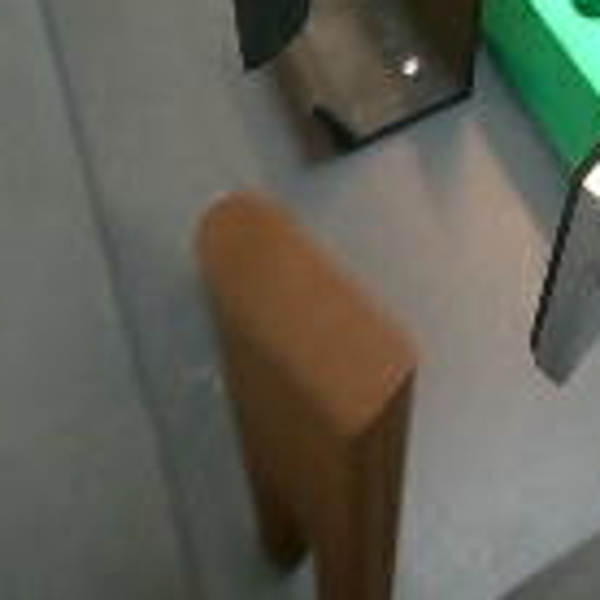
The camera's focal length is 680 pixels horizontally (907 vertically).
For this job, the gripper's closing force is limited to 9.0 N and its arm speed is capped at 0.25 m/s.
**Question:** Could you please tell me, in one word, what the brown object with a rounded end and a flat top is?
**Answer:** Block

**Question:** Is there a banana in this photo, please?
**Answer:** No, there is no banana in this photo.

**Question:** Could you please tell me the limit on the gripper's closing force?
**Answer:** The gripper's closing force is limited to 9.0 N.

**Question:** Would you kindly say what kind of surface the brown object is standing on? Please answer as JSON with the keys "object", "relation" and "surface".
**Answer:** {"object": "brown object", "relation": "on", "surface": "grey flat surface"}

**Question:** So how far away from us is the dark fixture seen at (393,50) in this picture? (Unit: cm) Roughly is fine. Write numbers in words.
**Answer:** Forty-two centimetres

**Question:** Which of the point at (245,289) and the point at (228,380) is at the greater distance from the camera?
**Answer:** The point at (228,380)

